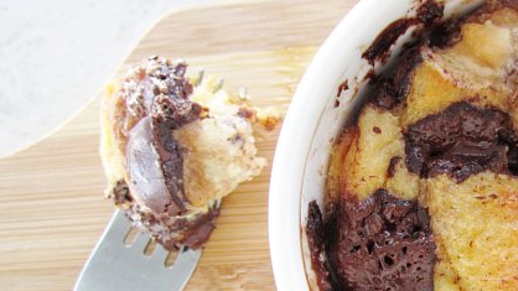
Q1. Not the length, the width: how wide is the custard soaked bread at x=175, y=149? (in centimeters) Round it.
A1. 3 centimetres

